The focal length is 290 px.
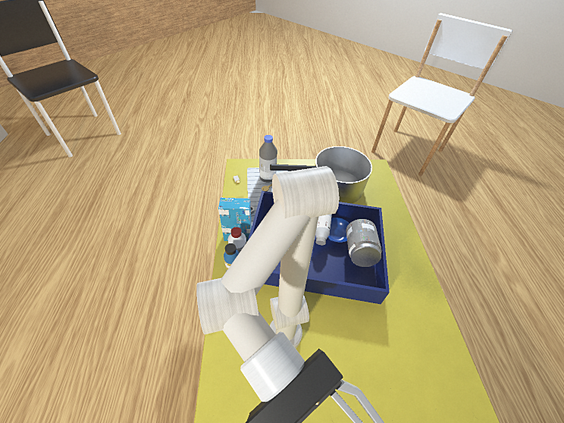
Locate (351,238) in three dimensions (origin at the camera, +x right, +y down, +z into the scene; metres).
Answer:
(0.200, 0.077, 0.852)

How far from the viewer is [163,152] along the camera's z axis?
85.13 inches

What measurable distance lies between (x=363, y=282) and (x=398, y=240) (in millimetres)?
214

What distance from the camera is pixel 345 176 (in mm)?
1170

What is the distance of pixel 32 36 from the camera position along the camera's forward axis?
6.137ft

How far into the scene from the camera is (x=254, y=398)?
671 mm

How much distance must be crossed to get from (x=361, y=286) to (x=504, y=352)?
1077 mm

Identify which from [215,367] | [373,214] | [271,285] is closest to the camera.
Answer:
[215,367]

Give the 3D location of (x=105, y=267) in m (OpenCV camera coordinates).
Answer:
(-0.932, 0.297, 1.528)

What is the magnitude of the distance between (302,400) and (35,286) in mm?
1694

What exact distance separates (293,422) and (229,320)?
0.418 feet

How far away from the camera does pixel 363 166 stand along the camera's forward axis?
3.631 feet

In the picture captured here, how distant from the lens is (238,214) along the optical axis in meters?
0.84

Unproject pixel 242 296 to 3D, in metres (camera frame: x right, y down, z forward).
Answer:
(-0.049, 0.104, 0.358)

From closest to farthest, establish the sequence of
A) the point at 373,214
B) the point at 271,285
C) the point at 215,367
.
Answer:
the point at 215,367 → the point at 271,285 → the point at 373,214

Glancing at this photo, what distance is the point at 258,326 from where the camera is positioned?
1.164 ft

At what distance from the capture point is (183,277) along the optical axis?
151.5 cm

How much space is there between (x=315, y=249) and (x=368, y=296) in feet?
0.70

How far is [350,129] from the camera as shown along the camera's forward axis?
8.104 feet

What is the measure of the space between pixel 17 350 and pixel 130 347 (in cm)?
48.3

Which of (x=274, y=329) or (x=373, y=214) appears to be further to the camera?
(x=373, y=214)

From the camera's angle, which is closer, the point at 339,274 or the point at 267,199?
the point at 339,274

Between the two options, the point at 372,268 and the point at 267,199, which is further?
the point at 267,199
